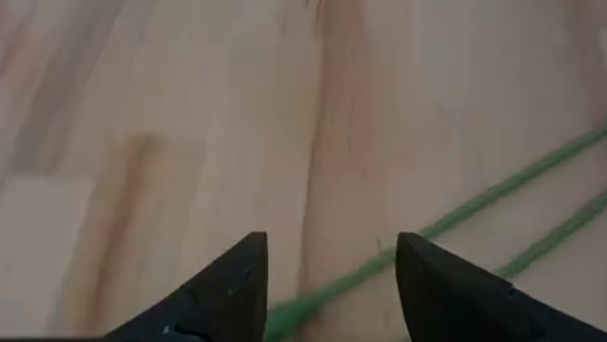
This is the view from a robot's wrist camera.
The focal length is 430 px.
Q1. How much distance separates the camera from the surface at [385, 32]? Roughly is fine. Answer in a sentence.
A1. The range from the camera to the surface at [385, 32] is 0.23 metres.

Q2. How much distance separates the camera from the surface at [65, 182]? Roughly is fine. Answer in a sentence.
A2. The range from the camera to the surface at [65, 182] is 0.19 metres.

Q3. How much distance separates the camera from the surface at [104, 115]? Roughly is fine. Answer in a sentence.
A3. The range from the camera to the surface at [104, 115] is 0.21 metres.

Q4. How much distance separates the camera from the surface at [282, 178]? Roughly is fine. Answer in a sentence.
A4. The range from the camera to the surface at [282, 178] is 0.19 metres.

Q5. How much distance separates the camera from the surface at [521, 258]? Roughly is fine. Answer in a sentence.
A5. The range from the camera to the surface at [521, 258] is 0.17 metres.

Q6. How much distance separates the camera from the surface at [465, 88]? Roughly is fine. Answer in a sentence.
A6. The range from the camera to the surface at [465, 88] is 0.21 metres.

